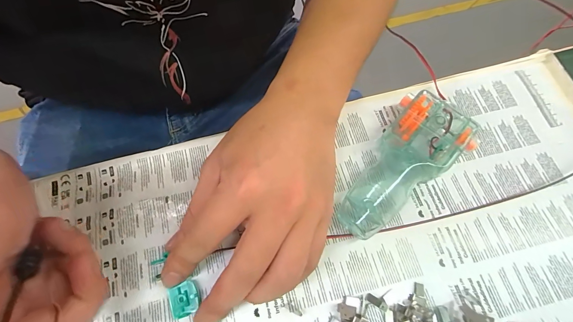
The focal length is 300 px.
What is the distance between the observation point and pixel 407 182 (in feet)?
0.700

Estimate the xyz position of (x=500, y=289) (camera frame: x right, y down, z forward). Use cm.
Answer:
(14.2, 8.6, 20.1)

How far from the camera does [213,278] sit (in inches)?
7.88

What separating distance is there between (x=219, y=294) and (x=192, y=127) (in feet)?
0.698

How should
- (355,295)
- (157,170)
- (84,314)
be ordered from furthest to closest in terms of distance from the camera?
(157,170), (355,295), (84,314)

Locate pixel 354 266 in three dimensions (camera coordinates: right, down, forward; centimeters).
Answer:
(4.6, 7.3, 20.5)

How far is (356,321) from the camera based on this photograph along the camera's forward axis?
7.28 inches

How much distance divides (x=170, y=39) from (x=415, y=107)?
0.688 feet

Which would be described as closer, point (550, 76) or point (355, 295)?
point (355, 295)

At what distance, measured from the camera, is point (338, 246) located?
210 millimetres

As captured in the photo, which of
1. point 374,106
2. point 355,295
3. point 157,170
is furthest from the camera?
point 374,106

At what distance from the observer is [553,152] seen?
0.238 metres

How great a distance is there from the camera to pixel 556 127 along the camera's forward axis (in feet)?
0.817

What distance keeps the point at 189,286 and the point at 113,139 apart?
20.7 centimetres

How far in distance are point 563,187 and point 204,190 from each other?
0.871ft

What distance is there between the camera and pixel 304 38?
228 millimetres

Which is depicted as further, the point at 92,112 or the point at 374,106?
the point at 92,112

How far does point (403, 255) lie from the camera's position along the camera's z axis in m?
0.208

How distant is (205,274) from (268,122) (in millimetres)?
113

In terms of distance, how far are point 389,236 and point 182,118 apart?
251 mm

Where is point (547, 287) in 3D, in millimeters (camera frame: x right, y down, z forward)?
(173, 85, 201)

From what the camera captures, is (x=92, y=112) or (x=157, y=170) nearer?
(x=157, y=170)

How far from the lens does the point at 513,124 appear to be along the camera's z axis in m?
0.246
